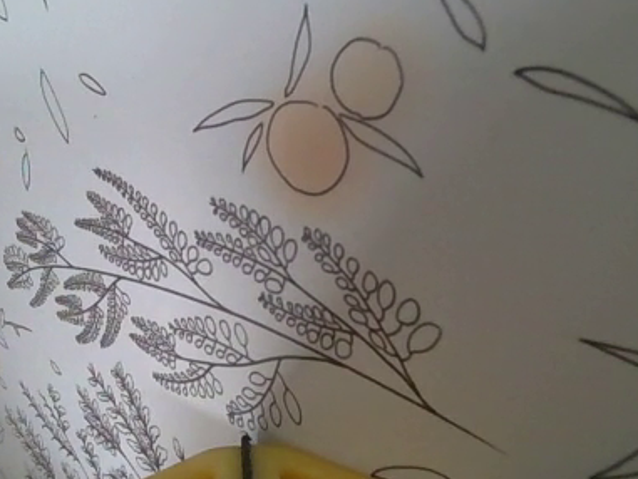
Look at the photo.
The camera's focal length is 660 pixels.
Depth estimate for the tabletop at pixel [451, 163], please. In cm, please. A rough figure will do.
Approximately 6 cm.

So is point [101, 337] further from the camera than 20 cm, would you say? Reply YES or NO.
NO.

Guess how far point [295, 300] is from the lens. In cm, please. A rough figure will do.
Approximately 8 cm.

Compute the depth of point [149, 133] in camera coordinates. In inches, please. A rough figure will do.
Approximately 4 in.

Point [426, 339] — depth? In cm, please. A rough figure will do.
Approximately 7 cm.

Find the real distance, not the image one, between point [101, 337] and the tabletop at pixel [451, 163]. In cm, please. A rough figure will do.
Approximately 8 cm.

